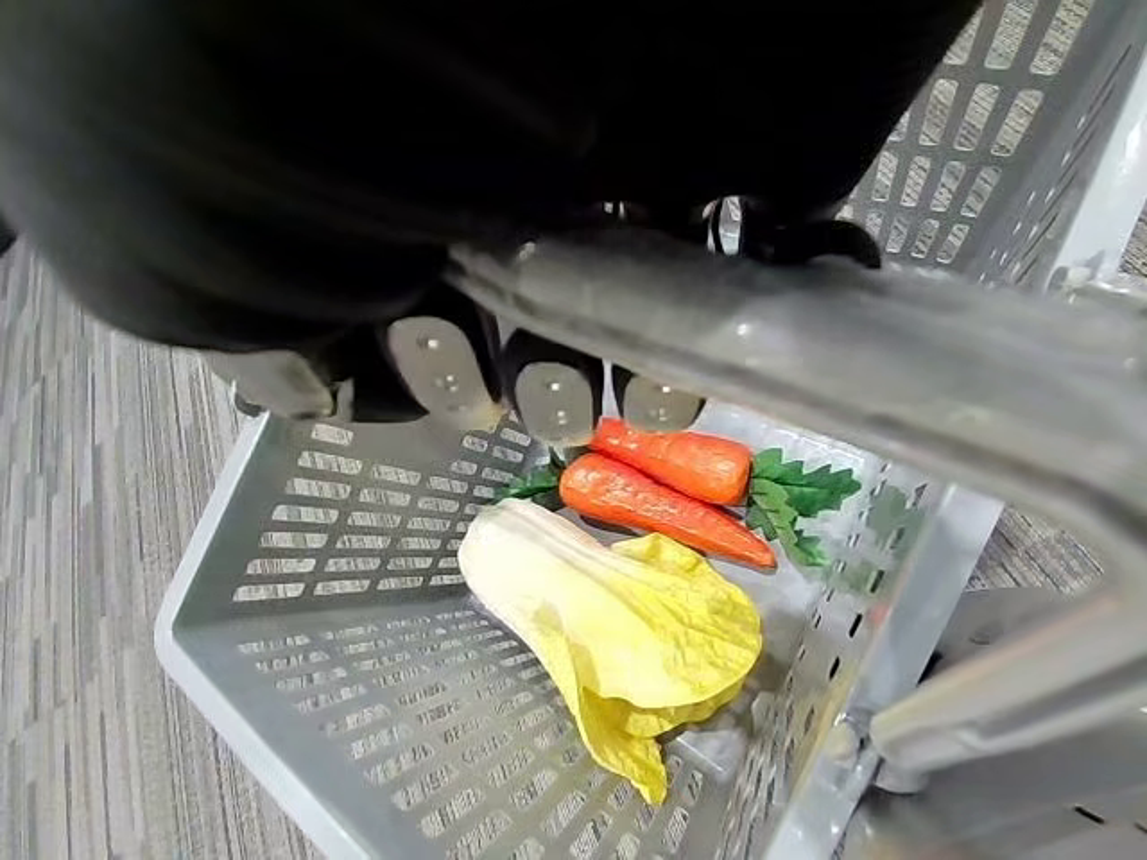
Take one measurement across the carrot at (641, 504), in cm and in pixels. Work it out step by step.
Real size ≈ 14.0 cm
Edge pixels: (564, 473), (775, 558)
Size in pixels = √((775 − 564)² + (558 − 473)²) = 227 px
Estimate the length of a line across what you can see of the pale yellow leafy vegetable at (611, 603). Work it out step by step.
Real size ≈ 10.5 cm
Edge pixels: (554, 678), (663, 536)
Size in pixels = √((663 − 554)² + (678 − 536)²) = 179 px
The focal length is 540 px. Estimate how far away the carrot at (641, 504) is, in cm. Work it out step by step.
Depth = focal length × real size ÷ size in pixels = 540 × 14.0 ÷ 227 = 33.3 cm
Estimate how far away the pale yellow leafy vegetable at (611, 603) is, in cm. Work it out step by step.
Depth = focal length × real size ÷ size in pixels = 540 × 10.5 ÷ 179 = 31.7 cm
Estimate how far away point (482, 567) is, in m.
0.32
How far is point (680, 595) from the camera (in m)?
0.30
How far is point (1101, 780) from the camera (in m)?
0.09
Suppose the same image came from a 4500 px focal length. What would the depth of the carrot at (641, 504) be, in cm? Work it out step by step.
Depth = focal length × real size ÷ size in pixels = 4500 × 14.0 ÷ 227 = 277.5 cm
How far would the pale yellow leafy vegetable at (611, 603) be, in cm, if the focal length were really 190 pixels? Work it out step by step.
Depth = focal length × real size ÷ size in pixels = 190 × 10.5 ÷ 179 = 11.1 cm
